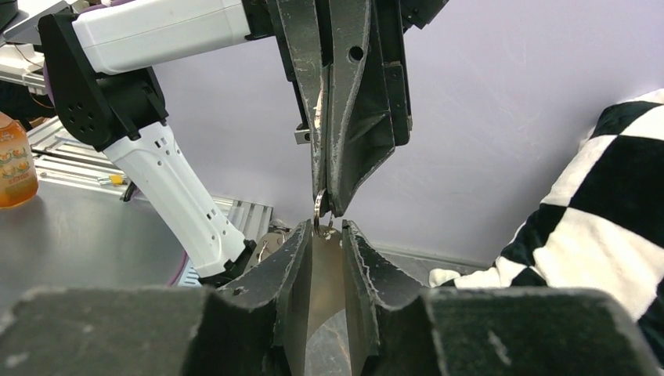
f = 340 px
**Question:** Camera distance of pixel column 381, row 259?
**Answer:** About 100 mm.

**Question:** Camera distance of pixel column 597, row 169?
**Answer:** About 562 mm.

**Question:** Camera distance of pixel column 445, row 59?
**Answer:** About 623 mm.

**Question:** Camera distance of pixel column 512, row 123?
**Answer:** About 693 mm.

**Question:** Camera distance of pixel column 478, row 23?
**Answer:** About 591 mm.

**Question:** Camera distance of pixel column 221, row 354?
**Answer:** About 37 mm.

